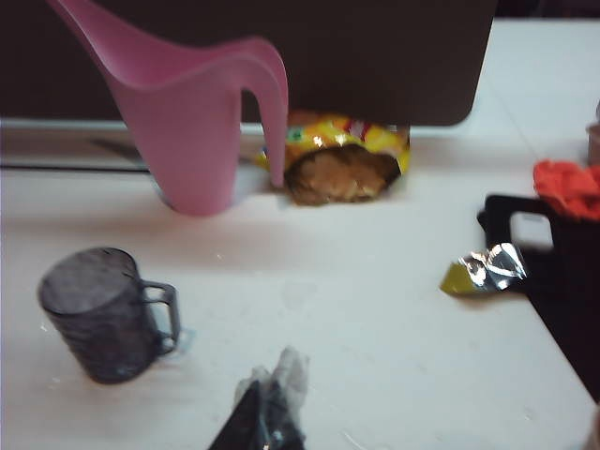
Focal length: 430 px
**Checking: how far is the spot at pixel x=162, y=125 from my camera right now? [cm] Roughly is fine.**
about 47 cm

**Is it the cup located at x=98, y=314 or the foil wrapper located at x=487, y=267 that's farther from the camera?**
the foil wrapper

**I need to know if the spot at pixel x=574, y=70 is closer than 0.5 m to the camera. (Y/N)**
N

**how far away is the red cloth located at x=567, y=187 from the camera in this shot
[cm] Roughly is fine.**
about 55 cm

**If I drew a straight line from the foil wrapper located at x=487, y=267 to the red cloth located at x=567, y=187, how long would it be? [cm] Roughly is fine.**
about 19 cm

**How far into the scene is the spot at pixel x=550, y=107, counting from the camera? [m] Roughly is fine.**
about 0.81 m

